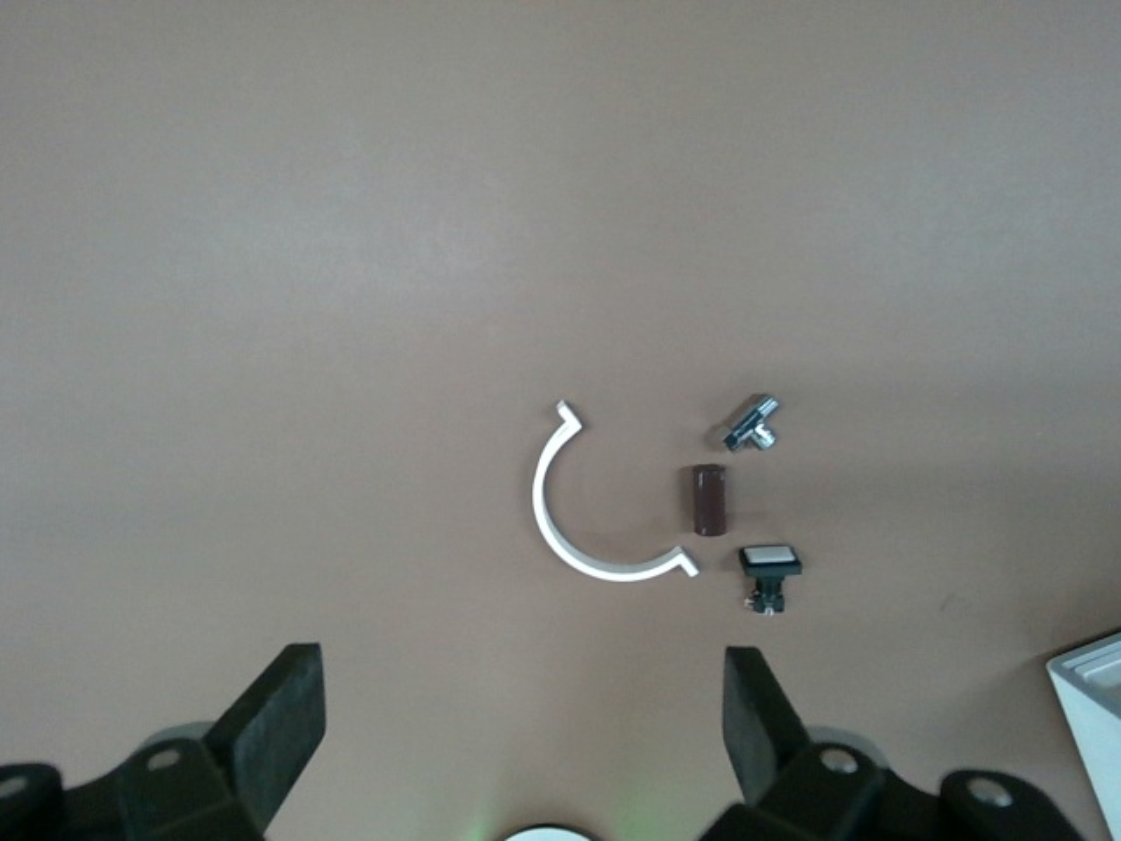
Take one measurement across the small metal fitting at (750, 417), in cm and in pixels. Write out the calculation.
Physical size ≈ 4.1 cm
Edges: (750, 398), (750, 442)
Size in the image = 442 - 398 = 44 px
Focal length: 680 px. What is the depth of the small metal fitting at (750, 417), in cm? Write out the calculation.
Depth = focal length * physical size / size in the image = 680 * 4.1 / 44 = 63.4 cm
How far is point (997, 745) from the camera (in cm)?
66.3
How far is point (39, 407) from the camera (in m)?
0.64
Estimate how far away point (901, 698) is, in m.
0.66
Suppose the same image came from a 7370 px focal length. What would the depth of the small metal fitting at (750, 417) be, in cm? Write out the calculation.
Depth = focal length * physical size / size in the image = 7370 * 4.1 / 44 = 686.7 cm
